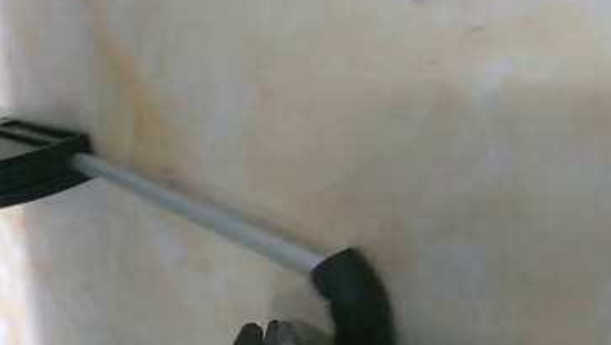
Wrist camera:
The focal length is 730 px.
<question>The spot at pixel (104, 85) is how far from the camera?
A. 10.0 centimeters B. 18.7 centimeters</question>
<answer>B</answer>
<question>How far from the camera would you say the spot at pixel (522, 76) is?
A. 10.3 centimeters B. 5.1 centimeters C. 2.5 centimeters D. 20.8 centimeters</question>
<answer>A</answer>
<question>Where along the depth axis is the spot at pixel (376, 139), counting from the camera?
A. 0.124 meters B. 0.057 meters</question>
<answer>A</answer>
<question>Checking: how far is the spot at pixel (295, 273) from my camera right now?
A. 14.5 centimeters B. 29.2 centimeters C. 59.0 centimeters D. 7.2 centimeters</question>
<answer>A</answer>
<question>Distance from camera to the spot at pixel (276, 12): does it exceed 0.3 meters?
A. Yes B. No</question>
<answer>B</answer>
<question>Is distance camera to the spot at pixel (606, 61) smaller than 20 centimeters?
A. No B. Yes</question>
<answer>B</answer>
